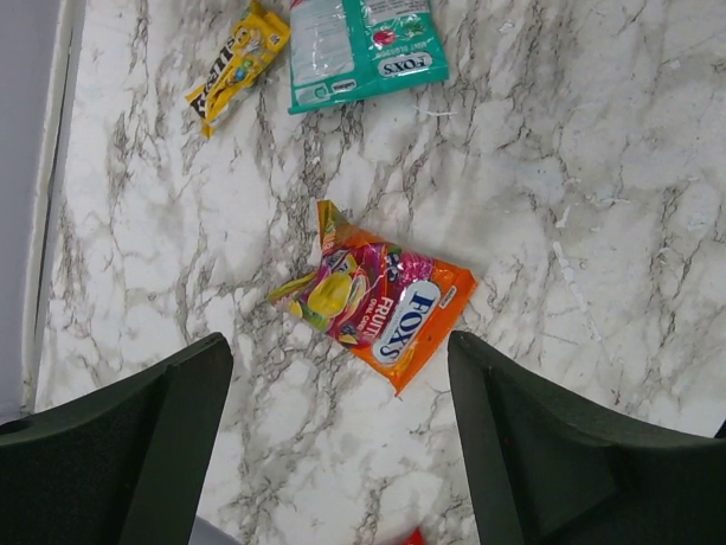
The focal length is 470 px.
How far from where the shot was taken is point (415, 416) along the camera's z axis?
44.8cm

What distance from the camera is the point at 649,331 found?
1.211 ft

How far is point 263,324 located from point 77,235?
266 millimetres

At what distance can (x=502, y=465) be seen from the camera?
0.311 feet

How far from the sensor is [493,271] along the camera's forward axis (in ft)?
1.32

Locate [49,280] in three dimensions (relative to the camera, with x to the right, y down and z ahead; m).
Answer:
(-0.400, 0.010, 0.583)

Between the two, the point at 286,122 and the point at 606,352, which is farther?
the point at 286,122

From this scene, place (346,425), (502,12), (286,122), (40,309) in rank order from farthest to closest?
(40,309) > (346,425) > (286,122) > (502,12)

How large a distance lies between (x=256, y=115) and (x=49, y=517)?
0.43 m

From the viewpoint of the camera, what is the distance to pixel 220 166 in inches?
18.55

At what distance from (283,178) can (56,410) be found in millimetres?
386

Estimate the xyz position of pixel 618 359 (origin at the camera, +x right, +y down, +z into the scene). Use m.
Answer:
(0.211, 0.072, 0.380)

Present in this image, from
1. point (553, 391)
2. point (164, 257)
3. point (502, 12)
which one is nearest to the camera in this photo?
point (553, 391)

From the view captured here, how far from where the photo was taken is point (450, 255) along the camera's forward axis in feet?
1.35

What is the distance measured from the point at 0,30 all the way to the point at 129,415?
0.57m

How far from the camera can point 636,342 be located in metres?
0.37

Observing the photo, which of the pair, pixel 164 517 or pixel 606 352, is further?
pixel 606 352

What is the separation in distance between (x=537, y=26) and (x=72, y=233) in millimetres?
542

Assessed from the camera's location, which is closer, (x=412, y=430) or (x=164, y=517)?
(x=164, y=517)

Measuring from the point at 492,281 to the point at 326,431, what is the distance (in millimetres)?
234

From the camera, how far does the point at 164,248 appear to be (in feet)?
1.68

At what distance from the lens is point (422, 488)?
0.46m

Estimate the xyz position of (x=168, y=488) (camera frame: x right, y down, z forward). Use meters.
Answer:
(-0.042, 0.047, 0.098)
